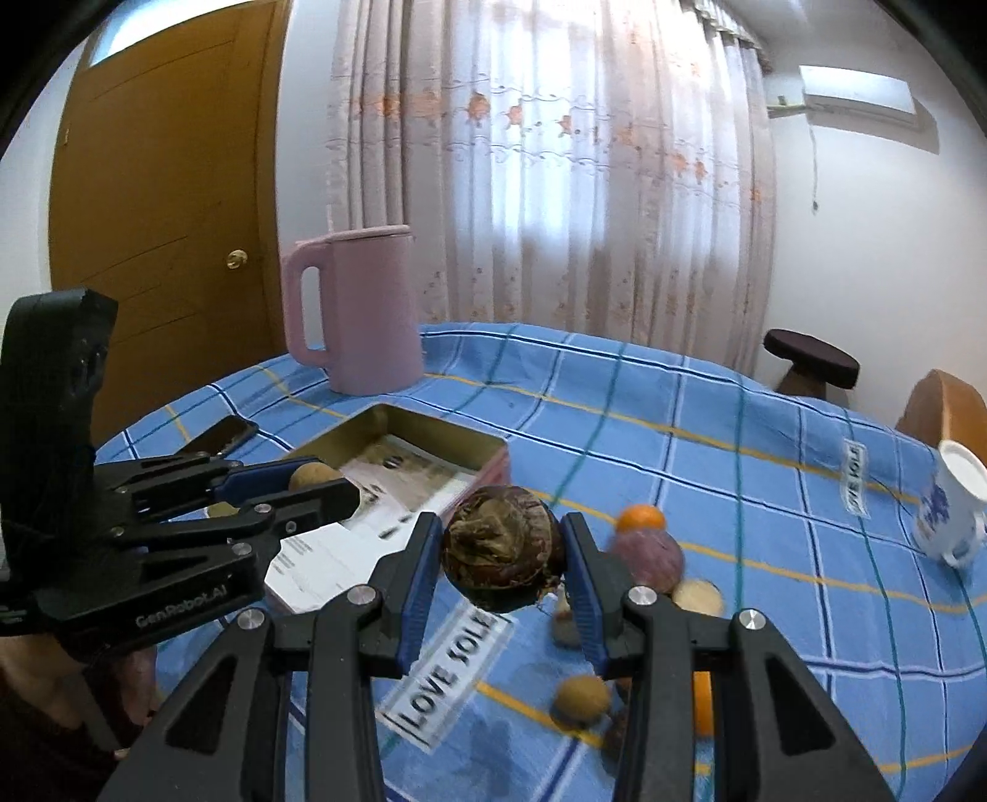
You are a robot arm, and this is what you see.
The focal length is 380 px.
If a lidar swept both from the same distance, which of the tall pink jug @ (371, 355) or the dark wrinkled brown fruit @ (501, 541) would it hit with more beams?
the tall pink jug
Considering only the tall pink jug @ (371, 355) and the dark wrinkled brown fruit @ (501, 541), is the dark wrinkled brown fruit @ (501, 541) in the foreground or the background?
the foreground
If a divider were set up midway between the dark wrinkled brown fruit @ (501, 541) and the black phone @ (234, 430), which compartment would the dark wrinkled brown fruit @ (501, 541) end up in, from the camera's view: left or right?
right
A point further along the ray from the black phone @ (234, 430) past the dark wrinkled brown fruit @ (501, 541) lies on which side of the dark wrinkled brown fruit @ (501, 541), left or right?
right
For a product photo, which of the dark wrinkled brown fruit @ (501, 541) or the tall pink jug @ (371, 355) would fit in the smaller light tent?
the dark wrinkled brown fruit
